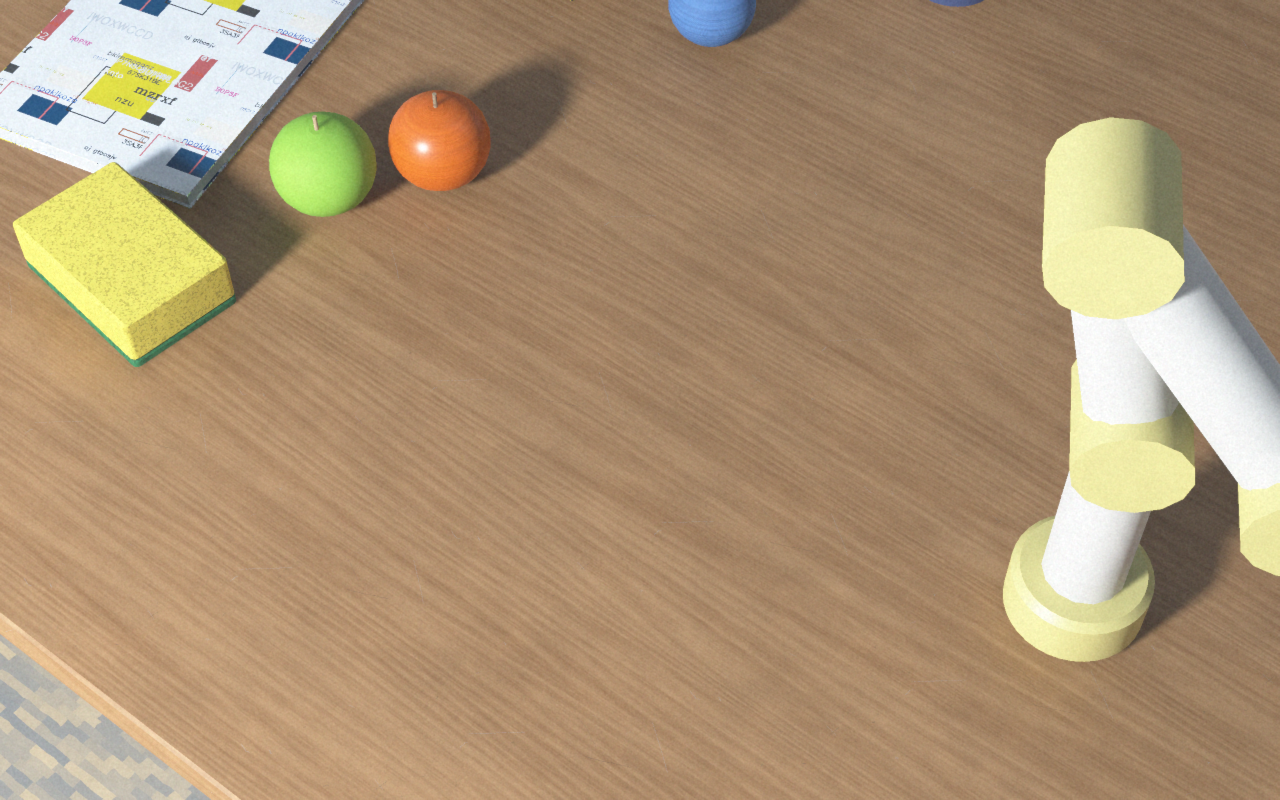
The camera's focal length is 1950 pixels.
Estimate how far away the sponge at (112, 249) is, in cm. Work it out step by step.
Real span ≈ 11.8 cm
Edge pixels: (56, 195), (196, 328)
Span in pixels = √((196 - 56)² + (328 - 195)²) = 193 px
Depth = focal length × real span / span in pixels = 1950 × 11.8 / 193 = 119.2 cm
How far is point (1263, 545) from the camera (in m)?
0.849
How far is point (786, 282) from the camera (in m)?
1.154
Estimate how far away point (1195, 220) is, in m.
1.184
